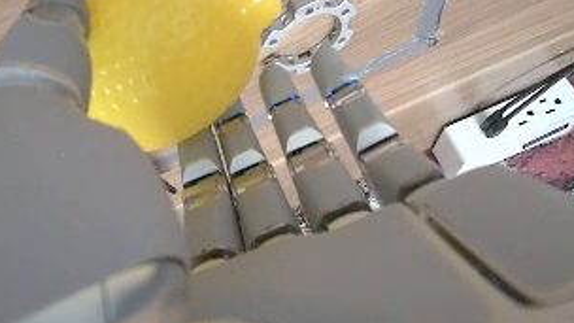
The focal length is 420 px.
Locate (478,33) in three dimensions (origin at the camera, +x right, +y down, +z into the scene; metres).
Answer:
(0.141, -0.091, 0.342)

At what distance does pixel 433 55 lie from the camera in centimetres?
34.2

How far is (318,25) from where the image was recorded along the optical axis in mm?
246

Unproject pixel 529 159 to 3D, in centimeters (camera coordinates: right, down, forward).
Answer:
(28.0, -0.5, 55.1)

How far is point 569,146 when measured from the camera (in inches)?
21.43

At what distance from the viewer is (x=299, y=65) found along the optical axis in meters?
0.260

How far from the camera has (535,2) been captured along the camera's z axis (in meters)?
0.335

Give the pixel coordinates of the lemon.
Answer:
(165,44)

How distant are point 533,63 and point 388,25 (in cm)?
23.4

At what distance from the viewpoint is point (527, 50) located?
407 millimetres

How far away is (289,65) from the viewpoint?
0.257 metres

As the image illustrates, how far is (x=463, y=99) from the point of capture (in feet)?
1.497
